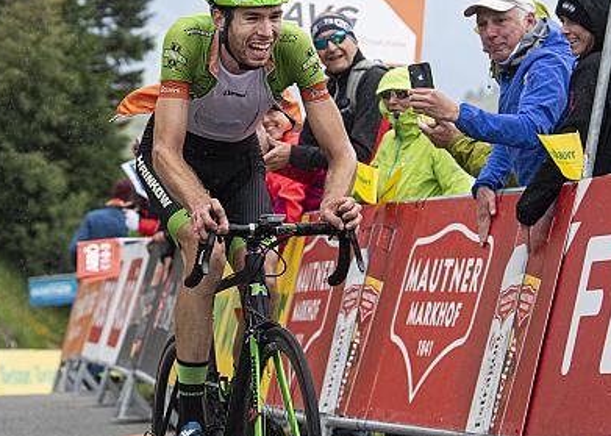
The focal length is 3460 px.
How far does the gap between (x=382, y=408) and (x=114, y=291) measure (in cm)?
2089

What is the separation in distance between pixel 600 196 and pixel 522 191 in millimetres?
1110

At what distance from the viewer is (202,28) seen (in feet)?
41.4

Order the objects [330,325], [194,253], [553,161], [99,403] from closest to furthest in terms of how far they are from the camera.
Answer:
[194,253], [553,161], [330,325], [99,403]

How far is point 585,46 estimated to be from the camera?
1568cm

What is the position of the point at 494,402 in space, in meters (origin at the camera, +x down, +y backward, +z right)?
(0.81, -15.30, 0.84)

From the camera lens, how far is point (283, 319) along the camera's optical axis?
2115 cm

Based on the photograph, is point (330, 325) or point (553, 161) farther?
point (330, 325)

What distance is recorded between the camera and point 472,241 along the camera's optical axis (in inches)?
648

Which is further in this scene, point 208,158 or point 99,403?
point 99,403

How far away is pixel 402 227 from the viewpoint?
59.3ft

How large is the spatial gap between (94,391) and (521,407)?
98.0ft

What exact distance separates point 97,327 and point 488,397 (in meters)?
24.7

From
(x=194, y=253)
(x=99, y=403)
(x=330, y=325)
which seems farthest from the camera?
(x=99, y=403)

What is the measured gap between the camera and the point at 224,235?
11633mm

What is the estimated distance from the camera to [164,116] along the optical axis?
12564mm

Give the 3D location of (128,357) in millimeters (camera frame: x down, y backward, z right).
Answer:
(1375, -34235, -1745)

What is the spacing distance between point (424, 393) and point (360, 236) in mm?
2466

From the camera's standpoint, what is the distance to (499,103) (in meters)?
16.5

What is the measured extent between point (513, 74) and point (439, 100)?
154 cm

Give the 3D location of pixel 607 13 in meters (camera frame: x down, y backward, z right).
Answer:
(-0.93, -15.67, 1.36)

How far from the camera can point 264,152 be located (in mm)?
20641
